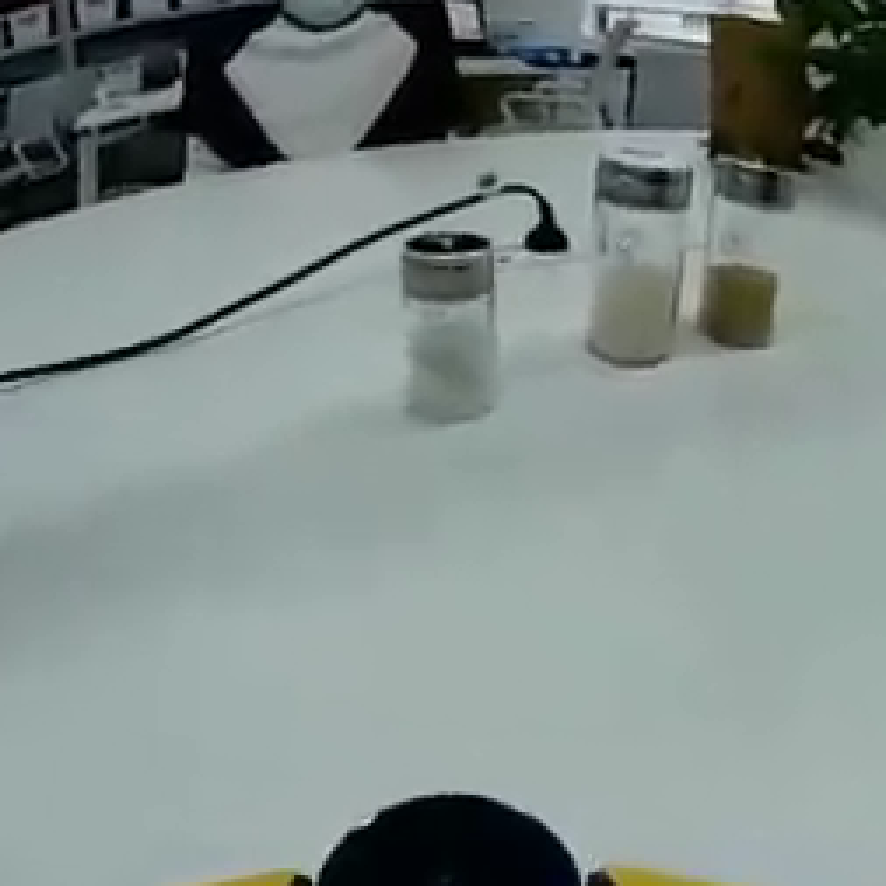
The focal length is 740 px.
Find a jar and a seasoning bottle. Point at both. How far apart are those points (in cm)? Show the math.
Jar: at (639, 183), depth ≈ 35.7 cm
Seasoning bottle: at (446, 264), depth ≈ 32.4 cm
Offset across the image ≈ 12.4 cm
Depth offset = 35.7 - 32.4 = 3.3 cm
Total distance = sqrt(offset across the image^2 + depth offset^2) = sqrt(12.4^2 + 3.3^2) = 12.8 cm
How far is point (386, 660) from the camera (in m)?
0.257
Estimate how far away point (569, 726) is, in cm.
23.4
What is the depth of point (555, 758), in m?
0.225
